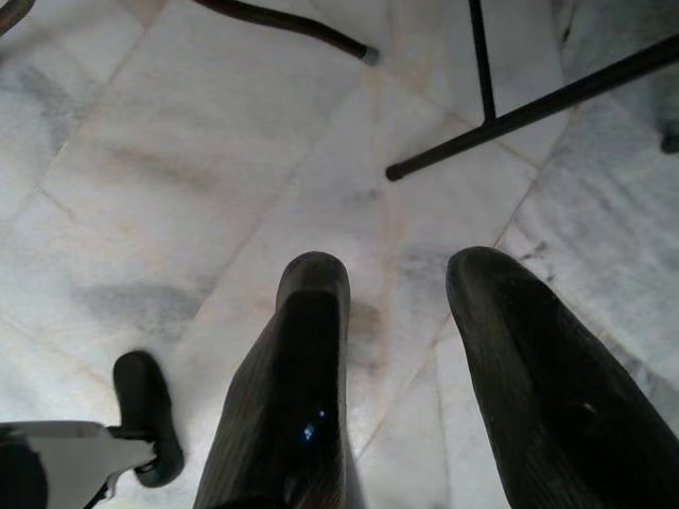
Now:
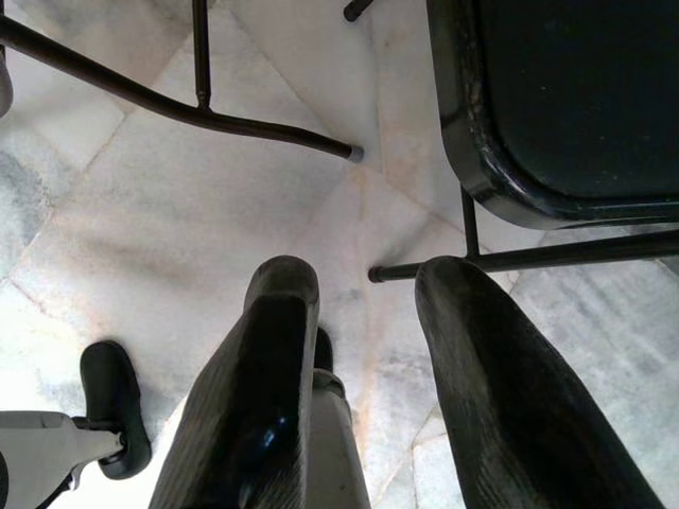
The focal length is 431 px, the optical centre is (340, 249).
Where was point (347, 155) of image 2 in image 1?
[362, 54]
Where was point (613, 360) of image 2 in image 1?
[638, 256]
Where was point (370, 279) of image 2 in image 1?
[388, 178]
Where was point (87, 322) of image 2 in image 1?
[113, 228]
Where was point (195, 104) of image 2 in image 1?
[212, 14]
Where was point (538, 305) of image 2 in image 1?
[558, 202]
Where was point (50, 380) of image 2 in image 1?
[79, 283]
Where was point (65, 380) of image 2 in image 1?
[94, 283]
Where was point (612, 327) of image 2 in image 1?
[636, 223]
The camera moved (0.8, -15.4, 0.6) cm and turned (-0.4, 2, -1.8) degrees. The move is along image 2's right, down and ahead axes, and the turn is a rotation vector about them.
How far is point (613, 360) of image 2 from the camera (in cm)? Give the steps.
In image 1: (638, 256)
Lens distortion: small
Without the rotation = (638, 256) rotated by (0.4, -2, 1.8) degrees = (616, 262)
Disparity in y = 262 - 360 = -98 px
Pixels from centre = 262 - 249 = 13 px
Depth = (focal length * move down - pixels from centre * move ahead) / disparity = (431 * (-15.4) - 13 * 0.6) / (-98) = (-6637.4 - 7.8) / (-98) = -6645.2 / (-98) = 67.8 cm
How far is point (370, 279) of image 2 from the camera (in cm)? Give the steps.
In image 1: (388, 178)
Lens distortion: small
Without the rotation = (388, 178) rotated by (0.4, -2, 1.8) degrees = (375, 176)
Disparity in y = 176 - 279 = -103 px
Pixels from centre = 176 - 249 = -73 px
Depth = (focal length * move down - pixels from centre * move ahead) / disparity = (431 * (-15.4) - (-73) * 0.6) / (-103) = (-6637.4 - (-43.8)) / (-103) = -6593.6 / (-103) = 64.0 cm
